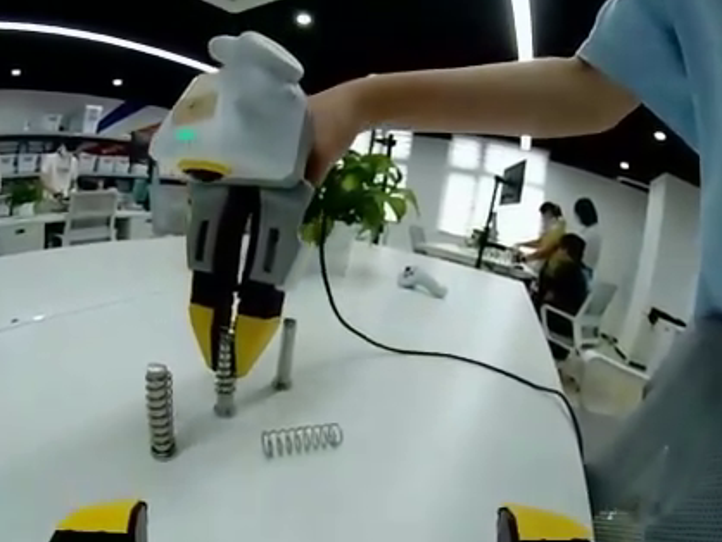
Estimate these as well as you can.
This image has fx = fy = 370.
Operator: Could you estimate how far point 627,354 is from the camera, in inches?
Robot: 132.7
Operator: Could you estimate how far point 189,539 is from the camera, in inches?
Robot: 4.7
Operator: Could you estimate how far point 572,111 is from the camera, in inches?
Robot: 9.8
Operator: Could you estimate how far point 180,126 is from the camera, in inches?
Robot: 5.9
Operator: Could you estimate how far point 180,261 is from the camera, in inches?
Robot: 30.2
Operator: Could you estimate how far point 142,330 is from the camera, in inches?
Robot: 13.6
